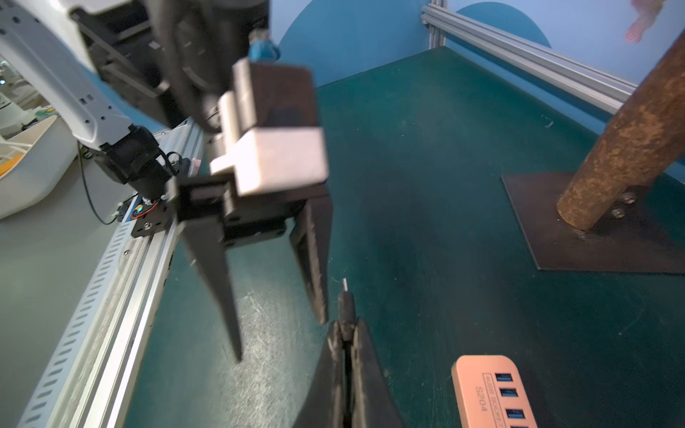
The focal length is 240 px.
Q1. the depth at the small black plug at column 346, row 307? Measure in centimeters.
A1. It's about 9 centimeters away.

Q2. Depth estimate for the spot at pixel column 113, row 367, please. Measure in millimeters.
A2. Looks like 309 millimeters.

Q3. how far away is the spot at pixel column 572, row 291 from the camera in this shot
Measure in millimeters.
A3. 259 millimeters or so.

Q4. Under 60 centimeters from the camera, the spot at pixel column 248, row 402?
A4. yep

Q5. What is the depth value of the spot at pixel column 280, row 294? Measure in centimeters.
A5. It's 33 centimeters away.

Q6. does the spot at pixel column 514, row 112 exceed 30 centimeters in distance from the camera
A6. yep

